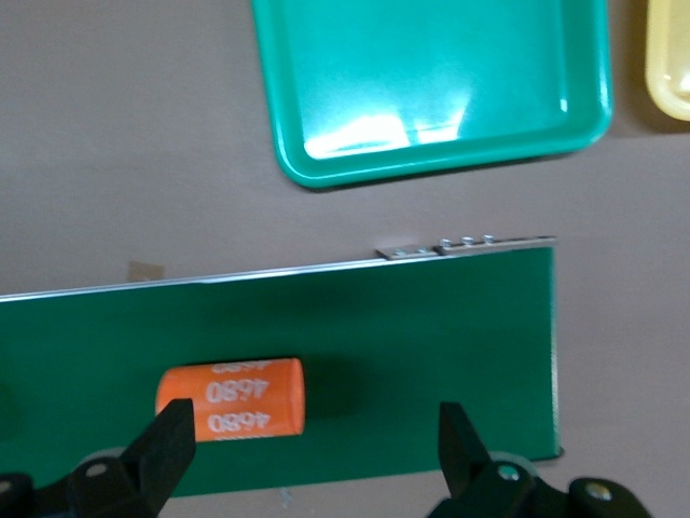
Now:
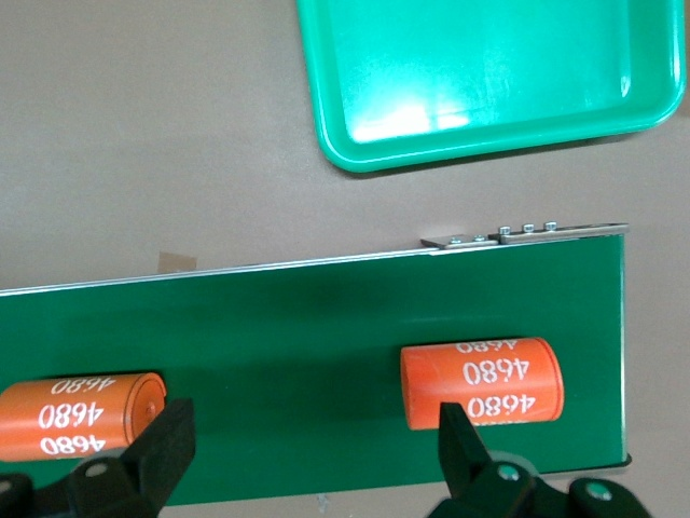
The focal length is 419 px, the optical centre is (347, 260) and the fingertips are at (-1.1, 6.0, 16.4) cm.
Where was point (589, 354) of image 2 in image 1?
[524, 356]
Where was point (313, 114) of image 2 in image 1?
[272, 133]
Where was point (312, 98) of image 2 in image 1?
[271, 118]
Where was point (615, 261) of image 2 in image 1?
[545, 271]
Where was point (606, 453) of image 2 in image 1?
[540, 447]
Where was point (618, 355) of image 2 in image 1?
[549, 357]
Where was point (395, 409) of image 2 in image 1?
[359, 408]
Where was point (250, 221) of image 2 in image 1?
[215, 232]
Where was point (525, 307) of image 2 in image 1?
[466, 313]
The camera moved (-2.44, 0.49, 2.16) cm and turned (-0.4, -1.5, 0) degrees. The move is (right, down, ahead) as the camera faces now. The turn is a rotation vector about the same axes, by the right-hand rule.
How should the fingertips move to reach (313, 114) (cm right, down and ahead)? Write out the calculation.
Match in image 1: (272, 133)
Lens distortion: small
Without the rotation = (272, 133) rotated by (0.4, 1.5, 0) degrees = (283, 130)
Parallax in x = 283 - 313 = -30 px
Pixels from centre = 283 - 347 = -64 px
Depth = (focal length * move right - pixels from centre * move ahead) / parallax = (419 * (-2.44) - (-64) * 2.16) / (-30) = (-1022.36 - (-138.24)) / (-30) = -884.12 / (-30) = 29.5 cm
Right of the camera = (x - centre x) * depth / focal length = (313 - 347) * 29.5 / 419 = -2.4 cm
Down from the camera = (y - centre y) * depth / focal length = (114 - 260) * 29.5 / 419 = -10.3 cm
From the fingertips = (right, down, depth) - fingertips = (-2.4, -10.3, 29.5) - (-1.1, 6.0, 16.4) = (-1.3, -16.3, 13.1) cm
Is that point where the fingertips would close? no
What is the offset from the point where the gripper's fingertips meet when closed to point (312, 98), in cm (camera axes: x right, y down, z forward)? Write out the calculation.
Match in image 1: (271, 118)
Lens distortion: small
Without the rotation = (271, 118) rotated by (0.4, 1.5, 0) degrees = (282, 115)
Parallax in x = 282 - 312 = -30 px
Pixels from centre = 282 - 347 = -65 px
Depth = (focal length * move right - pixels from centre * move ahead) / parallax = (419 * (-2.44) - (-65) * 2.16) / (-30) = (-1022.36 - (-140.4)) / (-30) = -881.96 / (-30) = 29.4 cm
Right of the camera = (x - centre x) * depth / focal length = (312 - 347) * 29.4 / 419 = -2.5 cm
Down from the camera = (y - centre y) * depth / focal length = (98 - 260) * 29.4 / 419 = -11.4 cm
From the fingertips = (right, down, depth) - fingertips = (-2.5, -11.4, 29.4) - (-1.1, 6.0, 16.4) = (-1.4, -17.4, 13.0) cm
Is that point where the fingertips would close? no
